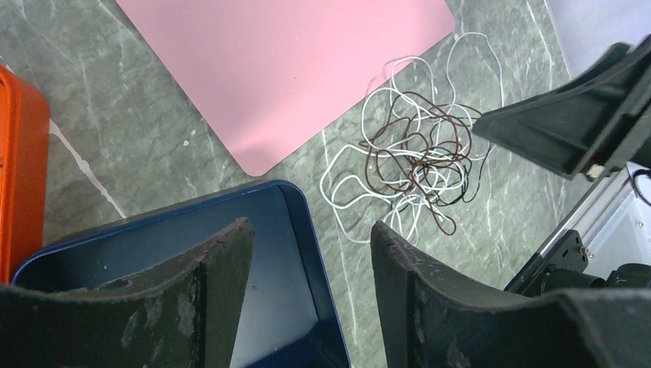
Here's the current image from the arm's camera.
The navy tray near (x=290, y=336) sideways from the fingers: how far in inches? Positive means left.
+1.0
In which lateral direction, left or right, does the orange tray near (x=23, y=103) sit relative to the gripper?
left
Please estimate how far the orange tray near (x=23, y=103) lies ahead of the gripper tips along its pointing axis. Use inches.
2.9
